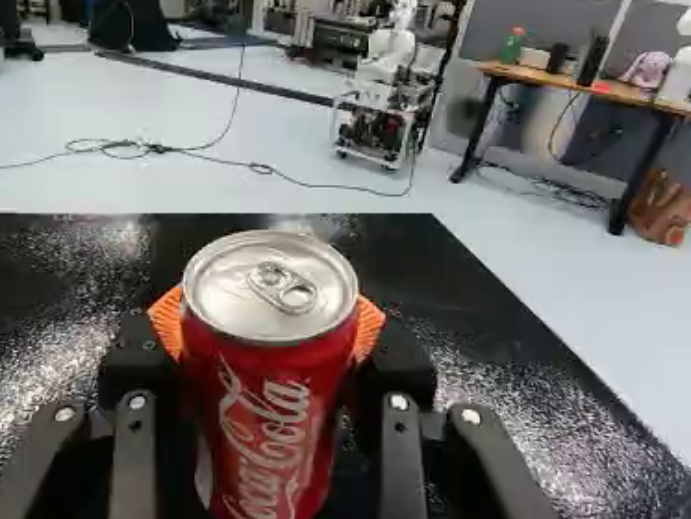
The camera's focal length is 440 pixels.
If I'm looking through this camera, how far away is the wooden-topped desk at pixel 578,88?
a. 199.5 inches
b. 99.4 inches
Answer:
b. 99.4 inches
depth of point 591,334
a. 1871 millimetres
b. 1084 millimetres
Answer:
a. 1871 millimetres
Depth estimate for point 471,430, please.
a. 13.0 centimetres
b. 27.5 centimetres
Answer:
a. 13.0 centimetres
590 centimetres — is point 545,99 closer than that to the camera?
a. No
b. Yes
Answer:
b. Yes
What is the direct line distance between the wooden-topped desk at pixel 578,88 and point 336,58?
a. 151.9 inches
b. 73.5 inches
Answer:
a. 151.9 inches
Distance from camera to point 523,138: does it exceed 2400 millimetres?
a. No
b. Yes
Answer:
b. Yes
